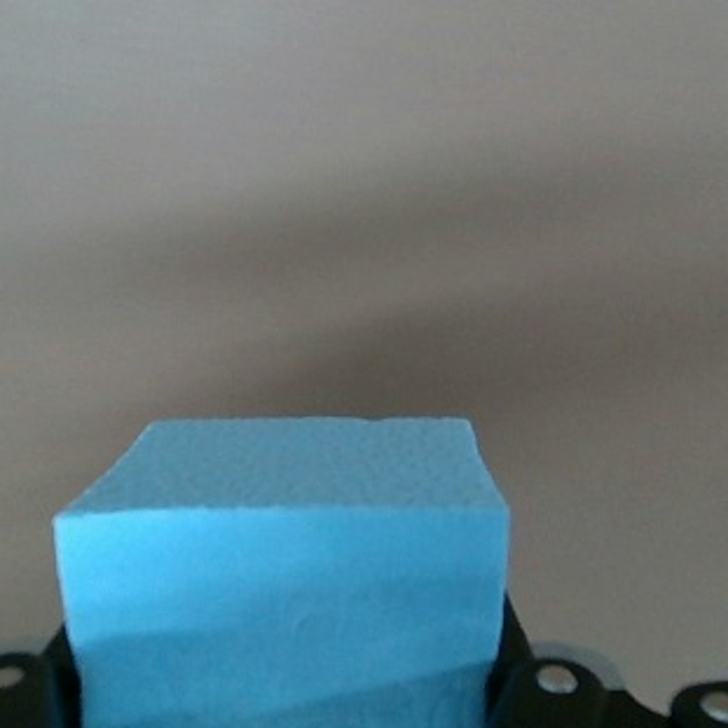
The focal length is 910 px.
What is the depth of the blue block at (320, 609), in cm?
11.8
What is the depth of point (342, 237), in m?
0.337
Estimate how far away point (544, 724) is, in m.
0.104
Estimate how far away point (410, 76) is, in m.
0.328
